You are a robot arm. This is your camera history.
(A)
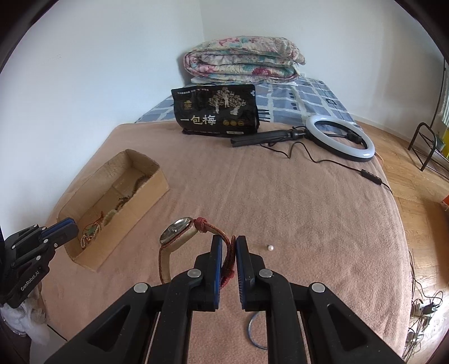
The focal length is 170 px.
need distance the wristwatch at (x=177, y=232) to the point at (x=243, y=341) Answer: approx. 18.8 centimetres
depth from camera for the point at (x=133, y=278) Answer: approx. 23.9 centimetres
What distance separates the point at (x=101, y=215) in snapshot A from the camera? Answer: approx. 32.2 centimetres
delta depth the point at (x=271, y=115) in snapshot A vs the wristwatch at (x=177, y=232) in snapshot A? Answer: approx. 45.3 centimetres
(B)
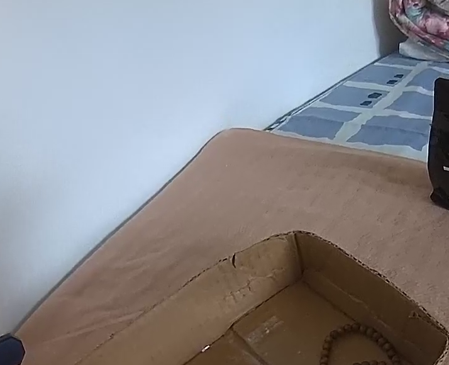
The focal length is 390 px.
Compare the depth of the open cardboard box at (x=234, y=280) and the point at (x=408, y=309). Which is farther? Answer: the open cardboard box at (x=234, y=280)
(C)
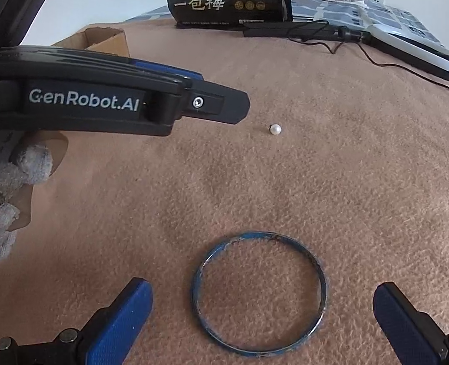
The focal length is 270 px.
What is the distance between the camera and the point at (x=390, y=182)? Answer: approx. 16.8 centimetres
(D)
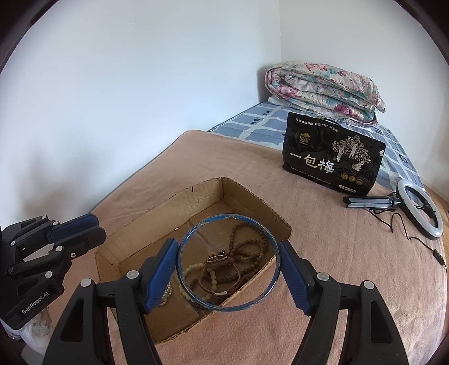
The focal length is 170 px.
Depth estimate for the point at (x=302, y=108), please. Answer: approx. 85.6 centimetres
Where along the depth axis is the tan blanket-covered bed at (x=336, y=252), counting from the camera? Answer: approx. 24.7 centimetres
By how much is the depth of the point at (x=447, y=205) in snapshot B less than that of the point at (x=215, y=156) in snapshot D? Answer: 8.9 centimetres
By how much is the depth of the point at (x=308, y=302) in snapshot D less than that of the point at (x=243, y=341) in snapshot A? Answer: 11.1 centimetres
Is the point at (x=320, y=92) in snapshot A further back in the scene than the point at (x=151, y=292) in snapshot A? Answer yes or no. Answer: yes
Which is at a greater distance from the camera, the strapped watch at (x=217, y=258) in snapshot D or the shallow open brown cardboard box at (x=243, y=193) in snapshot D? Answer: the shallow open brown cardboard box
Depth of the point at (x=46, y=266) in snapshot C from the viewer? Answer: approx. 14.6 centimetres
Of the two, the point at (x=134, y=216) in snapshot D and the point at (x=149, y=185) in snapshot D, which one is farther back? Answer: the point at (x=149, y=185) in snapshot D
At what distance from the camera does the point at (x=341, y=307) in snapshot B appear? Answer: approx. 29.8 centimetres
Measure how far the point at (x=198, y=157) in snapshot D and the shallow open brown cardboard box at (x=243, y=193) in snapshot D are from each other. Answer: approx. 23.9 centimetres
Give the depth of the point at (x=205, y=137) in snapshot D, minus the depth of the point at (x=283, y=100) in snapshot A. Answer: -14.3 centimetres
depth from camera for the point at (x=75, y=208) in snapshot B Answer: approx. 47.5 centimetres
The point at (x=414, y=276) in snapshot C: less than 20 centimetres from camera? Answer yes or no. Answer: yes
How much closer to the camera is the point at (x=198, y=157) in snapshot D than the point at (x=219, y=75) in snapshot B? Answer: 14.6 centimetres
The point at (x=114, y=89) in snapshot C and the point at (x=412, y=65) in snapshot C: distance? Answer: approx. 45.5 centimetres
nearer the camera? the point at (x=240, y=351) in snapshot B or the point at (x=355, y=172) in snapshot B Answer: the point at (x=240, y=351) in snapshot B
